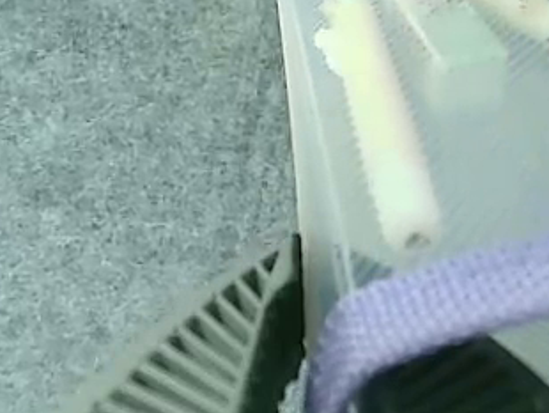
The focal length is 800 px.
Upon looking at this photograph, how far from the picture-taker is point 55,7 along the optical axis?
275mm

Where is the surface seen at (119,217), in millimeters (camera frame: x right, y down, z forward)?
(-51, 3, 276)

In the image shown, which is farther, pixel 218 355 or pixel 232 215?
pixel 232 215

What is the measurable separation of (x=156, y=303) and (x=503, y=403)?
195mm

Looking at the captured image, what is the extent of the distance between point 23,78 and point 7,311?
7.7cm

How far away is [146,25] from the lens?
27.1 cm

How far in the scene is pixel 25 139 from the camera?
278 millimetres

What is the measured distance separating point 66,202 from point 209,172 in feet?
0.159

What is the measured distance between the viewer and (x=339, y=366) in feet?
0.330

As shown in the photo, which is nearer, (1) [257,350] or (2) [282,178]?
(1) [257,350]

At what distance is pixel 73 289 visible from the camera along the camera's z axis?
0.279 m

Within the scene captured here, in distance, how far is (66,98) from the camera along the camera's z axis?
0.276 metres

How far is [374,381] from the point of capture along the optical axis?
99 millimetres

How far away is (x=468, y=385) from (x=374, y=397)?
11 millimetres

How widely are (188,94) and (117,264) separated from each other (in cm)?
6.1

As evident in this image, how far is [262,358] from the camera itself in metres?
0.104

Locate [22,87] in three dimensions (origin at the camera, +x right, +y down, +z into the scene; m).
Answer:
(-0.084, -0.040, 0.278)

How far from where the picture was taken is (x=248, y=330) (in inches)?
4.20

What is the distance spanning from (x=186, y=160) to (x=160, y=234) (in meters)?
0.026

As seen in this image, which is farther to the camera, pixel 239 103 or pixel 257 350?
pixel 239 103

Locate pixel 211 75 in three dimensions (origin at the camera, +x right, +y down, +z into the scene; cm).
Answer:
(-2.1, -4.4, 27.0)
